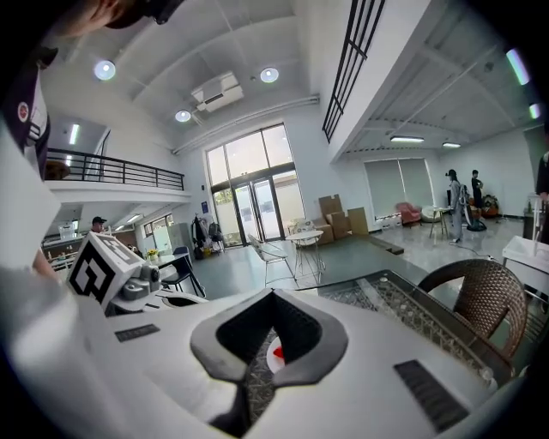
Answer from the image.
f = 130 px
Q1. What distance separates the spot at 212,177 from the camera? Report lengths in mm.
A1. 4676 millimeters.

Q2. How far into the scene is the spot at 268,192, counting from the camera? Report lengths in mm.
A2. 4412 millimeters.

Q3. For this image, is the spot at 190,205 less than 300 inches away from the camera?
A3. Yes.

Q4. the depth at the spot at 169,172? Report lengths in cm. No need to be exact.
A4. 394 centimeters.

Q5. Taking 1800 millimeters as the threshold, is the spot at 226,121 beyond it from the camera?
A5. Yes.

